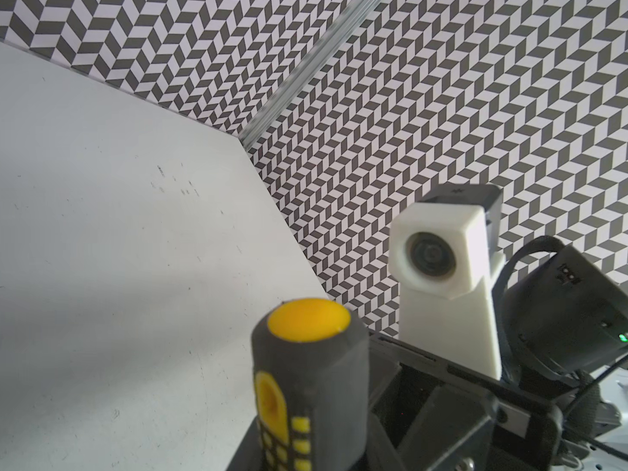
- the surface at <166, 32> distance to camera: 517mm.
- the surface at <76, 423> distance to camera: 219mm.
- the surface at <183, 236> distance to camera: 436mm.
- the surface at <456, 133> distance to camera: 659mm.
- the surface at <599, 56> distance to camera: 567mm.
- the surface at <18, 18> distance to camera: 381mm.
